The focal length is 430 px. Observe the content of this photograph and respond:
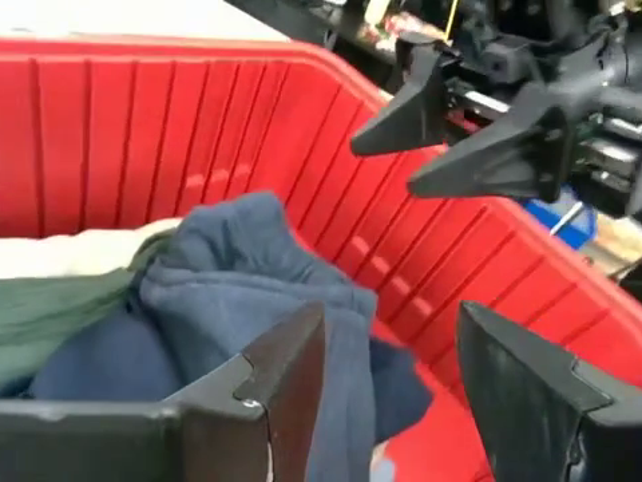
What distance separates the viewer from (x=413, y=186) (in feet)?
0.68

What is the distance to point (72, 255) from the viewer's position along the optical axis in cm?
31.3

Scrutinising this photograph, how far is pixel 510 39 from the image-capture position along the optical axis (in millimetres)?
241

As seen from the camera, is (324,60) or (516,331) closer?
(516,331)

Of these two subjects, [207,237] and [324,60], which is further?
[324,60]

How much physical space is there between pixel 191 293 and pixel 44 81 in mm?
169

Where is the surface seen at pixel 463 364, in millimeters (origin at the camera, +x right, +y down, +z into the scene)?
(33, 29, 98)

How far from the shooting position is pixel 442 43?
0.27 meters

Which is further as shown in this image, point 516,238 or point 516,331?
point 516,238

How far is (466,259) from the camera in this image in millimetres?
409

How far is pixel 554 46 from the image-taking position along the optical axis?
0.23 metres

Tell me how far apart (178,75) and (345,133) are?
0.18 m

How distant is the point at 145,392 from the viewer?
0.22 meters

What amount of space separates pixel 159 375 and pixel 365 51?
1.80 m

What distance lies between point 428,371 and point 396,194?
0.648 feet

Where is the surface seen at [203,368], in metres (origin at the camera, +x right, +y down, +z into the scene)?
(-0.063, 0.070, 0.237)

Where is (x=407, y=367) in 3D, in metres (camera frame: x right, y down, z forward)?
(0.063, 0.092, 0.310)

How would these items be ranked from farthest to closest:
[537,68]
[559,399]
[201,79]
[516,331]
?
[201,79]
[537,68]
[516,331]
[559,399]

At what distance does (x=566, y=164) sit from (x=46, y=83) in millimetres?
313

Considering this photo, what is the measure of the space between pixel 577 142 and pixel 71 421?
232mm

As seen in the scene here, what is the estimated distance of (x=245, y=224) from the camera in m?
0.30

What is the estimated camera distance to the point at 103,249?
33.4cm

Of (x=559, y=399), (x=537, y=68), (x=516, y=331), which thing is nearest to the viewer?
(x=559, y=399)
